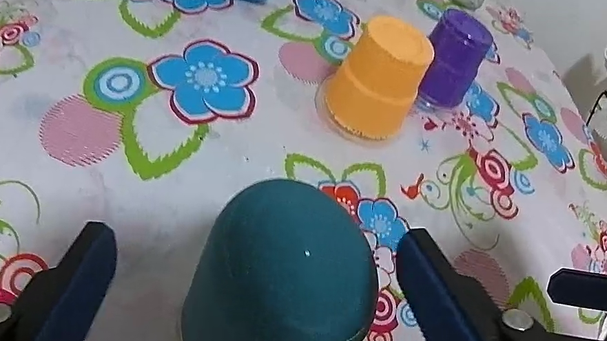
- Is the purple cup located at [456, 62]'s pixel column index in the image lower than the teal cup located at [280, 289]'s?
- No
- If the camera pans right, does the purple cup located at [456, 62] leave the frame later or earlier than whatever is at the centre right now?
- Later
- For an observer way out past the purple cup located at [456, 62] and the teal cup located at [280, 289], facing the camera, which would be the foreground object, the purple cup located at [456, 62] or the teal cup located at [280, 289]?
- The purple cup
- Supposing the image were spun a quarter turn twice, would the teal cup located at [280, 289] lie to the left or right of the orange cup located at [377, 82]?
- Right
